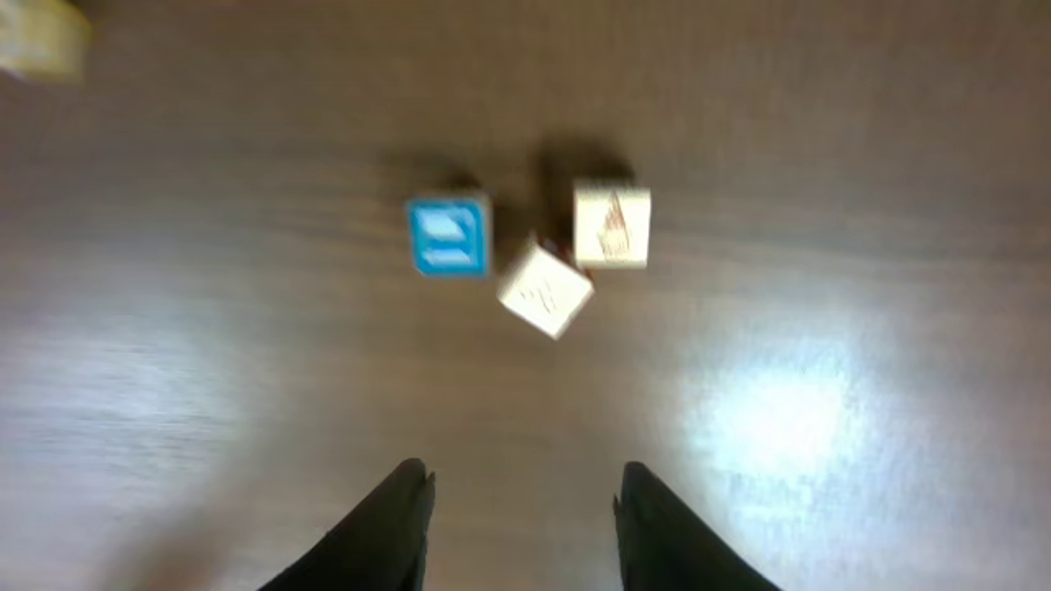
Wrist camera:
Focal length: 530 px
If a vertical crop line were drawn between the square-set tan block near 611,225 and the blue-faced block near 447,238, which side, right or left, should you keep to retain the square-set tan block near 611,225?
1. left
2. right
=> 2.
Turn this photo 90° to the right: does the square-set tan block near 611,225 end up above or below the blue-faced block near 447,238?
1. above
2. below
=> 2.
